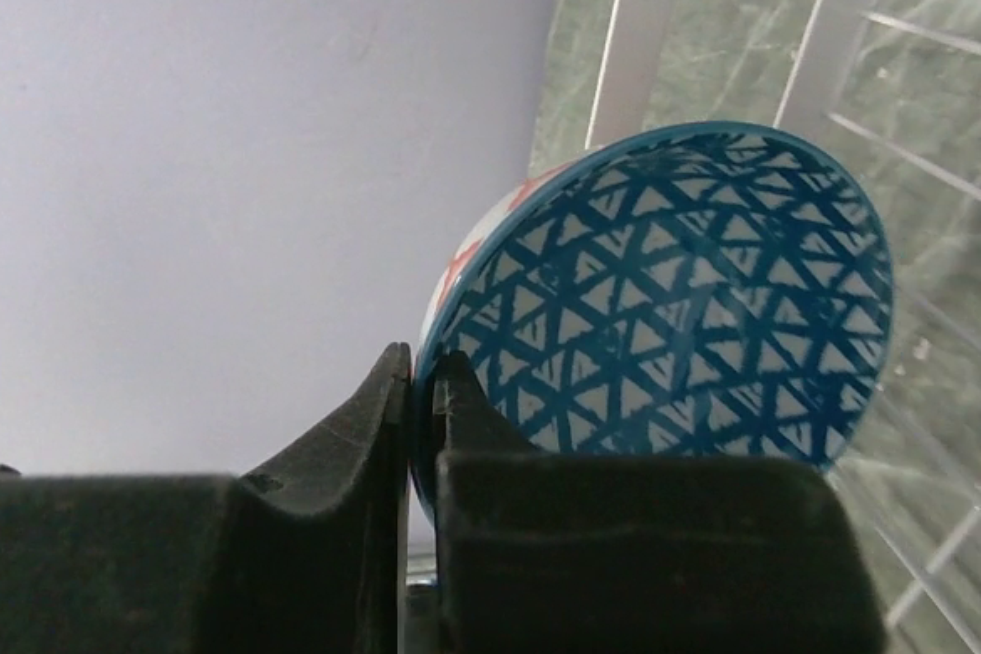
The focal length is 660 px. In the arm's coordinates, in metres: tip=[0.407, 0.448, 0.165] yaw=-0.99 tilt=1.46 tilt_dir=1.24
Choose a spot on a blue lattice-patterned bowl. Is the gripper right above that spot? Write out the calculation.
Blue lattice-patterned bowl: pixel (676, 294)
Going straight down, the gripper lands at: (855, 349)
Gap right in the picture ~ -0.017 m
Gap up in the picture ~ 0.014 m
Picture right, in the arm's axes = (cos(yaw), sin(yaw)) = (cos(-0.99), sin(-0.99)) = (0.549, -0.836)
Picture up, in the arm's axes = (-sin(yaw), cos(yaw)) = (0.836, 0.549)
Move = gap right * picture right + gap up * picture up = -0.017 * (0.549, -0.836) + 0.014 * (0.836, 0.549) = (0.002, 0.022) m
Goal = tip + move = (0.407, 0.448) + (0.002, 0.022) = (0.409, 0.470) m
Length of the move = sqrt(0.002**2 + 0.022**2) = 0.022 m
Lined up (within 0.02 m)? 0.022 >= 0.02, so no
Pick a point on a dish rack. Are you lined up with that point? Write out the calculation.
Dish rack: pixel (904, 482)
Going straight down, the gripper lands at: (855, 349)
Gap right in the picture ~ -0.030 m, after correcting for the viewing angle (in raw pixels, the point is right of the landing spot)
Gap up in the picture ~ -0.045 m
Picture right, in the arm's axes = (cos(yaw), sin(yaw)) = (cos(-0.99), sin(-0.99)) = (0.549, -0.836)
Picture up, in the arm's axes = (-sin(yaw), cos(yaw)) = (0.836, 0.549)
Move = gap right * picture right + gap up * picture up = -0.030 * (0.549, -0.836) + (-0.045) * (0.836, 0.549) = (-0.054, 0.000) m
Goal = tip + move = (0.407, 0.448) + (-0.054, 0.000) = (0.353, 0.448) m
Length of the move = sqrt((-0.054)**2 + 0.000**2) = 0.054 m
Lined up (within 0.02 m)? 0.054 >= 0.02, so no
